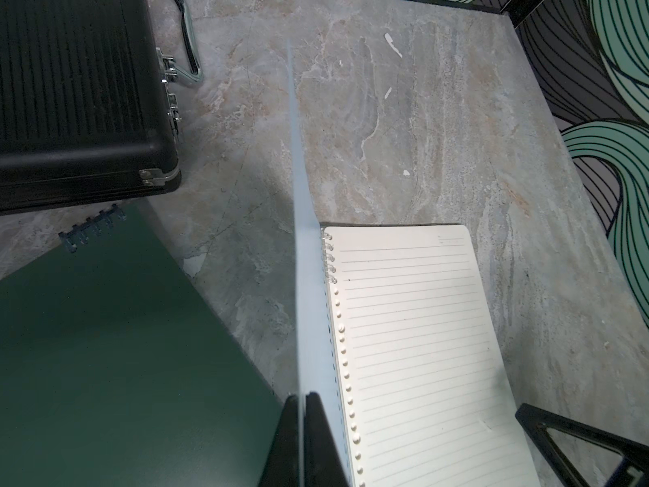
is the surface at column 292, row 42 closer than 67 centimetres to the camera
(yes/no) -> Yes
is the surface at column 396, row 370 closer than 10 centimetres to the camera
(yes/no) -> No
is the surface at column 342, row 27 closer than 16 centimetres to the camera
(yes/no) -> No
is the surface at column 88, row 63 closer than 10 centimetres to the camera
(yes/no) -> No
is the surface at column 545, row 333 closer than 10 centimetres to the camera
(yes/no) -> No
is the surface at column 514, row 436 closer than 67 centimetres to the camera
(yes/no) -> Yes
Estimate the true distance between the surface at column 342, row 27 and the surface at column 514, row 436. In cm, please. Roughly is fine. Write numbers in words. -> Forty-six centimetres
